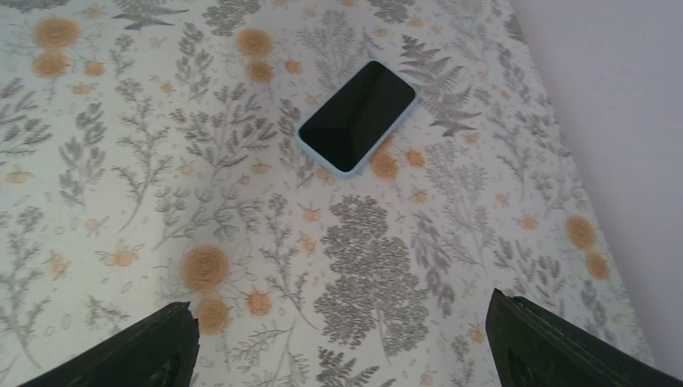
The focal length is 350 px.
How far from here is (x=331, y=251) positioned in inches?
12.89

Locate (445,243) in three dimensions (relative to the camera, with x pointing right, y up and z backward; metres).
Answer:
(0.106, -0.048, -0.355)

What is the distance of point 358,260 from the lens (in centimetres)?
33.0

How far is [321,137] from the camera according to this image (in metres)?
0.356

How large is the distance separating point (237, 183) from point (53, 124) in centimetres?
17.5

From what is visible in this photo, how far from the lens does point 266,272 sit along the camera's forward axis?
30.8 centimetres

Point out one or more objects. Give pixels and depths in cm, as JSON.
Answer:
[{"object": "phone", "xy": [357, 117], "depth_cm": 37.4}, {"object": "wall", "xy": [612, 121], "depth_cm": 39.7}]

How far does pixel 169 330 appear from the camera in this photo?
8.3cm

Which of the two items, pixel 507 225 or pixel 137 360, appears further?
pixel 507 225

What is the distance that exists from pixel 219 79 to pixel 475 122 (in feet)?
0.992

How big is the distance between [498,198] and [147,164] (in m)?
0.366

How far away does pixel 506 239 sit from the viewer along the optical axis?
372mm

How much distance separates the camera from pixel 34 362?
25.2 centimetres

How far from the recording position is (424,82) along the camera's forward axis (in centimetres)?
42.9

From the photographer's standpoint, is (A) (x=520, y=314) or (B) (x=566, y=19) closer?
(A) (x=520, y=314)

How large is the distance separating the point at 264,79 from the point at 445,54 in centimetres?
24.2

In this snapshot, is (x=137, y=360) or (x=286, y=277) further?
(x=286, y=277)

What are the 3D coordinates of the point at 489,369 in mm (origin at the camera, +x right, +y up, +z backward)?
(135, -160, -318)
